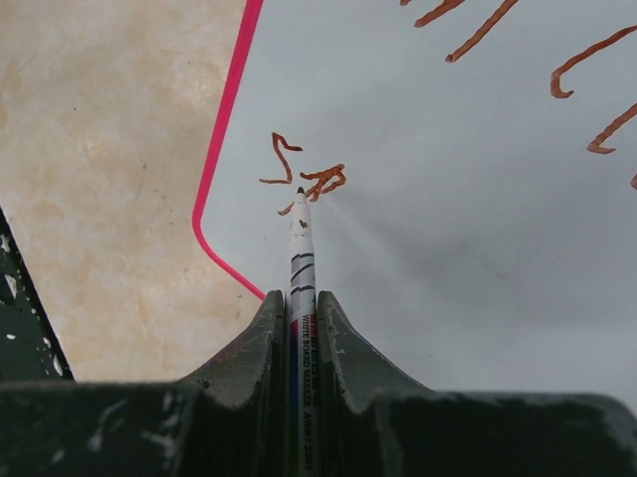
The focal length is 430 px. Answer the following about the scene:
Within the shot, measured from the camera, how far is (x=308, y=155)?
18.5cm

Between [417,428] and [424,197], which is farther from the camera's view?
[424,197]

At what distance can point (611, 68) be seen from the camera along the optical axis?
4.50 inches

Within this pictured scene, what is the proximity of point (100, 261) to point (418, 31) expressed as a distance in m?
0.26

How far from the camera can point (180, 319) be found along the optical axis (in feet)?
0.96

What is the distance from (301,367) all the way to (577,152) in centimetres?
10.4

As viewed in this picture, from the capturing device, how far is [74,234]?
30.0 cm

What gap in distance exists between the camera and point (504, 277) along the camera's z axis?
0.17m

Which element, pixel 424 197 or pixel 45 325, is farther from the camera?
pixel 45 325

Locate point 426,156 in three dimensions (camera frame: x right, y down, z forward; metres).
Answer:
(0.039, -0.030, 0.157)

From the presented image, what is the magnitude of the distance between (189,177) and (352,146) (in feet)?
0.53

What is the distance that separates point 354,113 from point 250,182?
7.3 centimetres

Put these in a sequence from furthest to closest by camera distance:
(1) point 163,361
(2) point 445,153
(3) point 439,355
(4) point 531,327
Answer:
1. (1) point 163,361
2. (3) point 439,355
3. (4) point 531,327
4. (2) point 445,153

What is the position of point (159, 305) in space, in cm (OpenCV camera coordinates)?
(-10.9, 4.6, 29.5)

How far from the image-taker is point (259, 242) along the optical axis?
23.7cm

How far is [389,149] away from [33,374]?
11.53 inches

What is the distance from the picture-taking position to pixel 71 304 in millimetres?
298

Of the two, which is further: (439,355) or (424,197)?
(439,355)

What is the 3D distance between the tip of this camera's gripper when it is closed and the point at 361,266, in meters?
0.06

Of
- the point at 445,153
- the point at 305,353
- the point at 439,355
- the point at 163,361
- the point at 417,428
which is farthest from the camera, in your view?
the point at 163,361

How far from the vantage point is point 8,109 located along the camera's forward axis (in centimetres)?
30.4

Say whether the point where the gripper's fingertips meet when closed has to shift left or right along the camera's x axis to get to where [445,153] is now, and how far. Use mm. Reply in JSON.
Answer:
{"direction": "right", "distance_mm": 49}

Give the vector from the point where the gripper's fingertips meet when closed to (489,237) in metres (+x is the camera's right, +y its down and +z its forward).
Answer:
(0.069, -0.022, 0.014)

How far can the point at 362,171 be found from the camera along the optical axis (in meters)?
0.18

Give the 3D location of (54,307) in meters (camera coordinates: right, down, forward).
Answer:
(-0.186, 0.049, 0.299)

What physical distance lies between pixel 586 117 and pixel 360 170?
80mm

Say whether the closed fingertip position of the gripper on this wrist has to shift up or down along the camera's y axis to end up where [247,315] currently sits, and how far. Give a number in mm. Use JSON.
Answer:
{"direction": "down", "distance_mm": 31}
